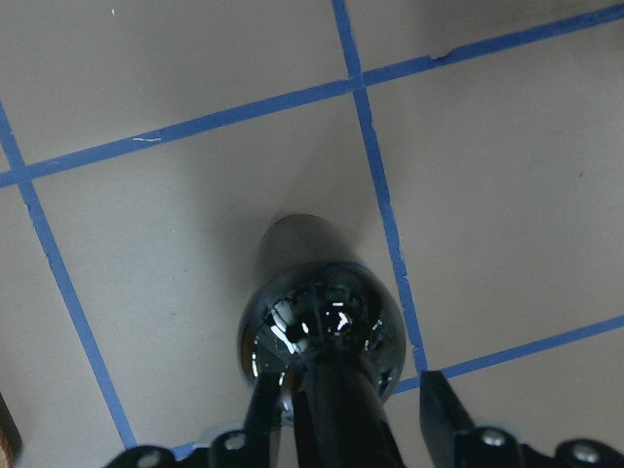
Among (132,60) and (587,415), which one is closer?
(132,60)

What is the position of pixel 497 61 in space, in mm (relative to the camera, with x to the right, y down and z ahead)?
(130, -124, 322)

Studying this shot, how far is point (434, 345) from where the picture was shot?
1.192 feet

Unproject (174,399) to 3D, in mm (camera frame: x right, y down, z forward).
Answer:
(-110, 128, 354)

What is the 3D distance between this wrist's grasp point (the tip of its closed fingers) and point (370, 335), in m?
0.027

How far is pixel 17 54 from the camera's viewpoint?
29.5cm

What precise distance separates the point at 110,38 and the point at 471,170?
26.7 cm

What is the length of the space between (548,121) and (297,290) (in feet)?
0.844

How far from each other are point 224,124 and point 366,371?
216 millimetres

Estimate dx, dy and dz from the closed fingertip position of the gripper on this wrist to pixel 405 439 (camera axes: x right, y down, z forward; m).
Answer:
(0.063, 0.113, 0.218)

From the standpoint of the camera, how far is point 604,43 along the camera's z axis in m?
0.325

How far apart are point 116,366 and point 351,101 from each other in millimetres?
264

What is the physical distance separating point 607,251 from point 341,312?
0.288m

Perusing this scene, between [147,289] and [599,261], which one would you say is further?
[599,261]

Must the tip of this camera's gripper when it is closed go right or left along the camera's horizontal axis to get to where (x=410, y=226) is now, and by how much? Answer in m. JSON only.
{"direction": "right", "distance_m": 0.060}

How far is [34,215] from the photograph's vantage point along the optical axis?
12.49 inches

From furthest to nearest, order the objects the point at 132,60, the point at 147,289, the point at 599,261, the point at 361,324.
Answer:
the point at 599,261
the point at 147,289
the point at 132,60
the point at 361,324

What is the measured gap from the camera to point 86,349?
1.115 feet

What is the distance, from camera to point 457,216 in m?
0.343

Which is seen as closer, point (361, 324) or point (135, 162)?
point (361, 324)

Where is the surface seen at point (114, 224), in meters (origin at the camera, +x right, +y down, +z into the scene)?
(-0.143, -0.008, 0.323)

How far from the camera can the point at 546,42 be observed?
0.322 m

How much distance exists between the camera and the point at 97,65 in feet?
0.987

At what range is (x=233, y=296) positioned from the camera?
341 millimetres

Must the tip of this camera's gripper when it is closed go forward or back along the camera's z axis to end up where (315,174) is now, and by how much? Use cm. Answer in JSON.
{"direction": "forward", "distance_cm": 16.7}

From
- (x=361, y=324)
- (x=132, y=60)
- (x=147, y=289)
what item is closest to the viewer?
(x=361, y=324)

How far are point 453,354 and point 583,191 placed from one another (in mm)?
162
